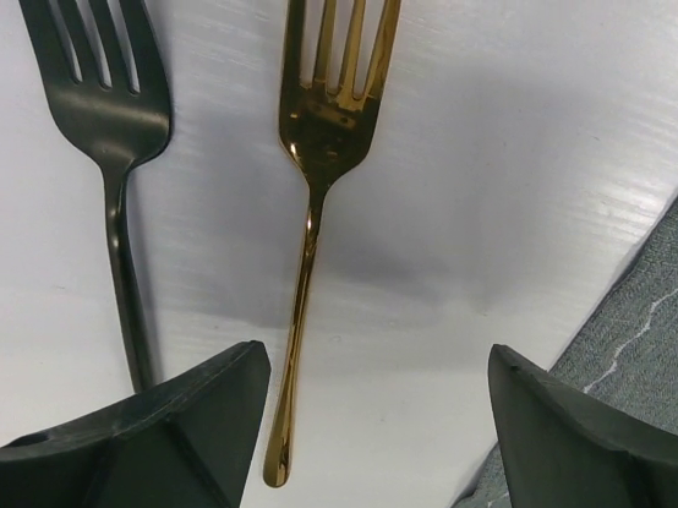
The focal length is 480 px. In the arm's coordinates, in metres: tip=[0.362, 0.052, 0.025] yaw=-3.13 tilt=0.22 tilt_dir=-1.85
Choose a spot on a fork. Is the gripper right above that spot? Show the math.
Fork: at (118, 123)
Going straight down, the gripper lands at: (374, 320)
Offset right in the picture ~ -0.058 m
Offset up in the picture ~ 0.069 m
Picture right, in the arm's axes = (cos(yaw), sin(yaw)) = (cos(-3.13), sin(-3.13)) = (-1.000, -0.012)
Picture up, in the arm's axes = (-sin(yaw), cos(yaw)) = (0.012, -1.000)
Move = offset right * picture right + offset up * picture up = -0.058 * (-1.000, -0.012) + 0.069 * (0.012, -1.000) = (0.059, -0.068) m
New position = tip + move = (0.362, 0.052) + (0.059, -0.068) = (0.421, -0.016) m
Distance to move = sqrt(0.059**2 + (-0.068)**2) = 0.090 m
Lined up (within 0.02 m)? 0.090 >= 0.02, so no
